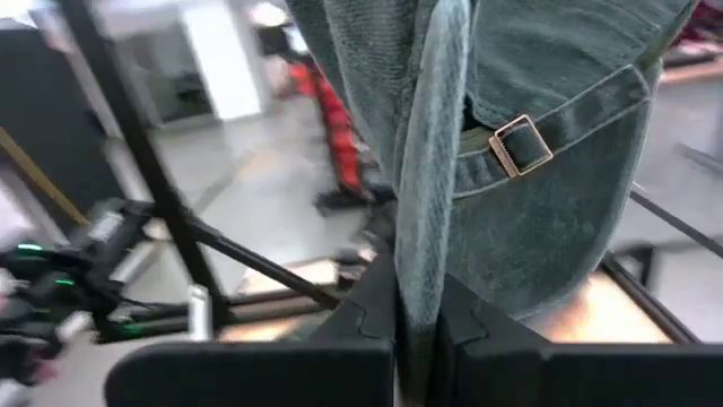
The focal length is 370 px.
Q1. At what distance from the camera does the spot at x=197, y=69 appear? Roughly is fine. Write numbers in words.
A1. Seventeen feet

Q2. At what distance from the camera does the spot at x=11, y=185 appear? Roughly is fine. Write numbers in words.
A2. Seven feet

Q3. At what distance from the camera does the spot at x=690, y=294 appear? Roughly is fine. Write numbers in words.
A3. Five feet

